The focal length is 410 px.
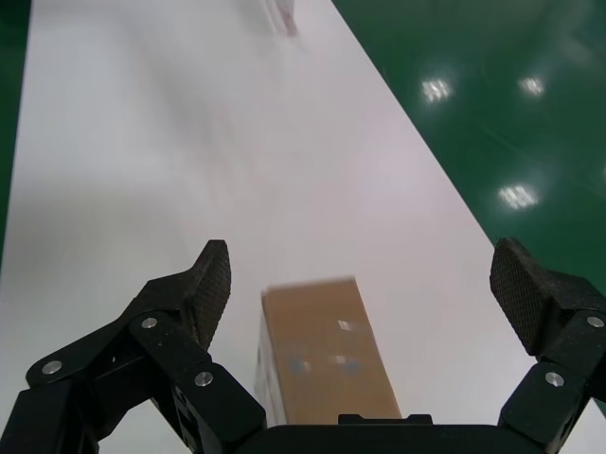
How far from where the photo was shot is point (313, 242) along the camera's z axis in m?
0.527

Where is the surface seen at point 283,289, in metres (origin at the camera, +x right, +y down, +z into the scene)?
(-0.010, 0.033, 0.219)

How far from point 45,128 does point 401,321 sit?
56.3 cm

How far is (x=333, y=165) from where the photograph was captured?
1.986 feet

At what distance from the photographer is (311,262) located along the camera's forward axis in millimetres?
510

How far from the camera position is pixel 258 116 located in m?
0.660

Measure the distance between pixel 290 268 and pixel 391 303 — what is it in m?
0.128

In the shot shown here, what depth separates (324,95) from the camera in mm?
702

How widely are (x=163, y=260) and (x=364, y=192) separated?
0.907ft

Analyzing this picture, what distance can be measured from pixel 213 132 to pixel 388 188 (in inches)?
10.80

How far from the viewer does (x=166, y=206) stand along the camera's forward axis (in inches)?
21.61

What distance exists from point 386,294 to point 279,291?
298mm

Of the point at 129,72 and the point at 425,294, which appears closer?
the point at 425,294

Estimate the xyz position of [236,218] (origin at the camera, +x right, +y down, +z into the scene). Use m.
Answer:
(-0.085, -0.010, 0.542)

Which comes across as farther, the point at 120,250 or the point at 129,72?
the point at 129,72

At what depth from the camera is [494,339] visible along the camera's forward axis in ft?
1.514

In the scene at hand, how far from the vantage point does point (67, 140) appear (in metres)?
0.609

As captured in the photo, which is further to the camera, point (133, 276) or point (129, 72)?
point (129, 72)

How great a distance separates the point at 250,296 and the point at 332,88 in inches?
16.15

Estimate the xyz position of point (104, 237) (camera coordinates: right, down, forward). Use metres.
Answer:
(-0.238, 0.013, 0.517)

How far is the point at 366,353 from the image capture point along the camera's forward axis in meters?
0.201
